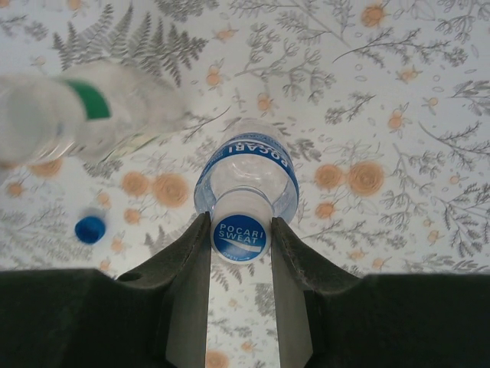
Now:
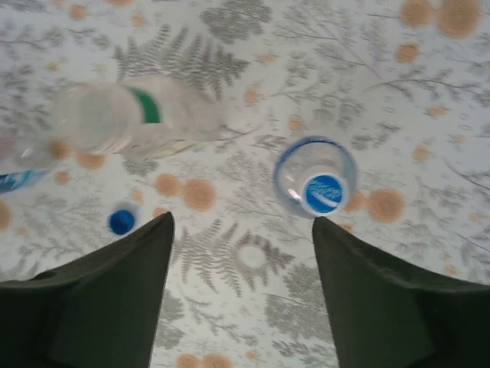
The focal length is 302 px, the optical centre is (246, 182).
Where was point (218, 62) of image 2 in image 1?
[173, 43]
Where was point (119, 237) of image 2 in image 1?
[90, 246]
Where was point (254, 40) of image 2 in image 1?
[209, 14]
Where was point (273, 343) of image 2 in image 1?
[268, 331]
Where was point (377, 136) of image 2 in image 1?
[350, 108]
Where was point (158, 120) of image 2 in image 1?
[108, 115]
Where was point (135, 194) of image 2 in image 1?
[101, 198]
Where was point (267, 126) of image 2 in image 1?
[235, 109]
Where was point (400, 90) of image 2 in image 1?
[370, 57]
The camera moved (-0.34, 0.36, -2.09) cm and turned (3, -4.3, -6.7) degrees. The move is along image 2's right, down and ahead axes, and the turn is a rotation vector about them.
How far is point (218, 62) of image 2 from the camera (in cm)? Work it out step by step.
Match in image 1: (173, 43)
Lens distortion: small
Without the rotation = (173, 43) rotated by (-3, 4.3, 6.7) degrees = (213, 57)
Parallax in x = 213 − 218 = -5 px, too small to triangulate
Estimated depth ≈ 33.5 cm
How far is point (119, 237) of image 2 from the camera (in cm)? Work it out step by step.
Match in image 1: (90, 246)
Lens distortion: small
Without the rotation = (90, 246) rotated by (-3, 4.3, 6.7) degrees = (109, 243)
Parallax in x = 109 − 119 = -10 px
Pixels from centre = 109 − 246 = -137 px
Depth = (focal length × move right − pixels from centre × move ahead) ÷ parallax = (302 × (-0.34) − (-137) × (-2.09)) ÷ (-10) = (-102.68 − 286.33) ÷ (-10) = -389.01 ÷ (-10) = 38.9 cm
